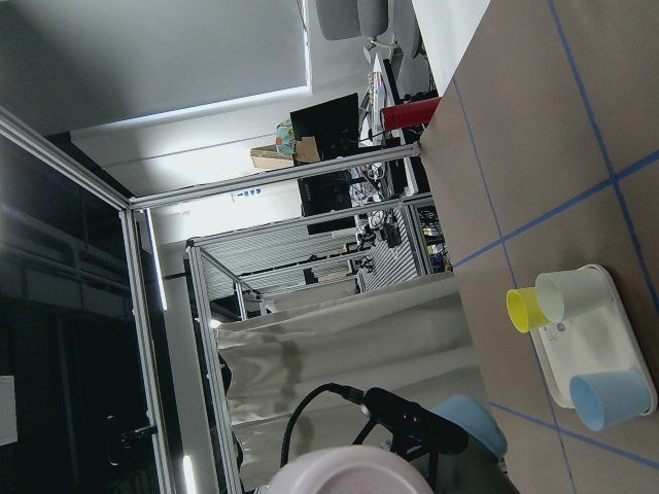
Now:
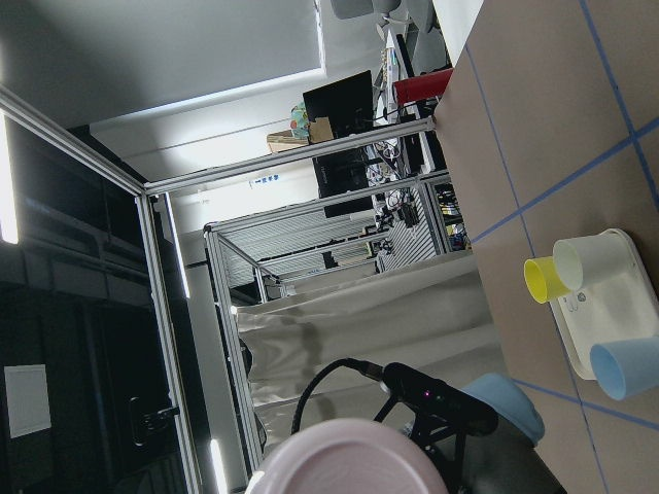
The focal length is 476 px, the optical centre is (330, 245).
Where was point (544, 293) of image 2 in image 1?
[525, 323]
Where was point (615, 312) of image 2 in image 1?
[593, 344]
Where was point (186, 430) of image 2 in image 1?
[164, 449]
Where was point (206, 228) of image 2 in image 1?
[189, 243]
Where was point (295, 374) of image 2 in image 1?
[274, 392]
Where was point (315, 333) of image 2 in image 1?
[296, 352]
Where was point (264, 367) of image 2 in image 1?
[243, 385]
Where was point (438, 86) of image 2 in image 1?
[424, 114]
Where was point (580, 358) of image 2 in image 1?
[558, 387]
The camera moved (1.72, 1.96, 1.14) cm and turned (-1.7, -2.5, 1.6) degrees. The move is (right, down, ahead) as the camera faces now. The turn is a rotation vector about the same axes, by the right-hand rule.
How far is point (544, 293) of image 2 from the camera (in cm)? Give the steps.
Same point in image 1: (525, 323)
Lens distortion: small
Without the rotation = (525, 323) rotated by (1.7, 2.5, -1.6) degrees = (551, 304)
Parallax in y = 304 - 293 = 11 px
Pixels from centre = 304 - 245 = 59 px
Depth = (focal length * move down - pixels from centre * move ahead) / parallax = (476 * 1.96 - 59 * 1.14) / 11 = (932.96 - 67.26) / 11 = 865.7 / 11 = 78.7 cm
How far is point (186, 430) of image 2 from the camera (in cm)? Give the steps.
Same point in image 1: (164, 449)
Lens distortion: small
Without the rotation = (164, 449) rotated by (1.7, 2.5, -1.6) degrees = (194, 434)
Parallax in x = 194 - 186 = 8 px, too small to triangulate
Depth: about 130.6 cm
